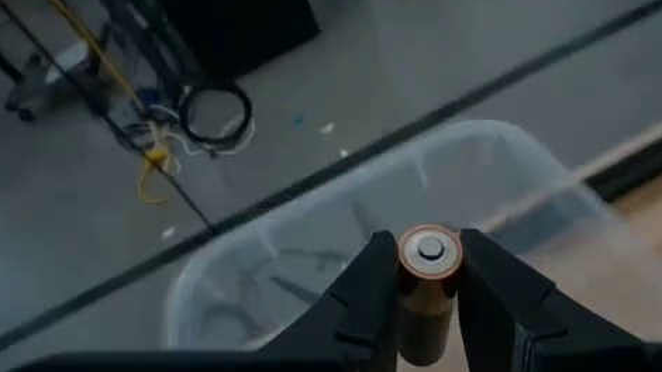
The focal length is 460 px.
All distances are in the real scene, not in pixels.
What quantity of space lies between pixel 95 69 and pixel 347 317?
9.694 ft

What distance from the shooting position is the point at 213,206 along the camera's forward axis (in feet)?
5.784

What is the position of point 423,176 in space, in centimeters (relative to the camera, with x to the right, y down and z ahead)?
(4.5, -0.5, 22.1)

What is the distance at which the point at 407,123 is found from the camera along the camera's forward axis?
5.535 ft

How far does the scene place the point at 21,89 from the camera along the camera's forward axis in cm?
273.2

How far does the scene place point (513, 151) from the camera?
0.657ft

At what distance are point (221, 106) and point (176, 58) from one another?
1.338 feet

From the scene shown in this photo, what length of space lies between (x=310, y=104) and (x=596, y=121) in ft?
3.646

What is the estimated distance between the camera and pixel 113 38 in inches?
108.19

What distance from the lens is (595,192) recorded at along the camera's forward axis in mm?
317

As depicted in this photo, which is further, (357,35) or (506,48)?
(357,35)

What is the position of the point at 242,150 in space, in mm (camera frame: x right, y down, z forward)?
(-358, -149, 1918)

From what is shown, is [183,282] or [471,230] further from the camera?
[183,282]

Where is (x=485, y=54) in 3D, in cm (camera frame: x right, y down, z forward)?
(62.4, -53.3, 178.2)

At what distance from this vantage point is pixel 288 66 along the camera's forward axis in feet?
7.274

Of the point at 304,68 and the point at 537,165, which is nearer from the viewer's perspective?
the point at 537,165

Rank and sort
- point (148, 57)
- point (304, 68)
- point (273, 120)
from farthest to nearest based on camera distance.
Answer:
point (148, 57) > point (304, 68) > point (273, 120)

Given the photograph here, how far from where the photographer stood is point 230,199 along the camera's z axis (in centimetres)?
175.5

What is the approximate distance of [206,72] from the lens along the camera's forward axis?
221.7 centimetres

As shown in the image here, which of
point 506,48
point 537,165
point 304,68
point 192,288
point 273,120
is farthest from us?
point 304,68

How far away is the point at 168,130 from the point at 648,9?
2.043 meters

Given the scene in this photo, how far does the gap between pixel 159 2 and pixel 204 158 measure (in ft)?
2.237

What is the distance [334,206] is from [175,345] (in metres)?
0.092
